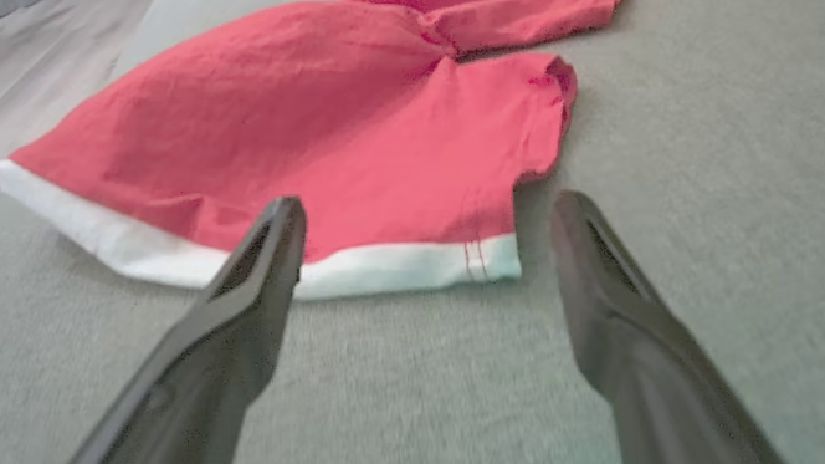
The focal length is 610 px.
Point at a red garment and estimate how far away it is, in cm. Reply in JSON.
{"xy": [317, 105], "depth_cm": 29.8}
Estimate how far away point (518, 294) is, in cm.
19.9
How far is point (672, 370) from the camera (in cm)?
7.0
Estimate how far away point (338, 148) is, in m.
0.292
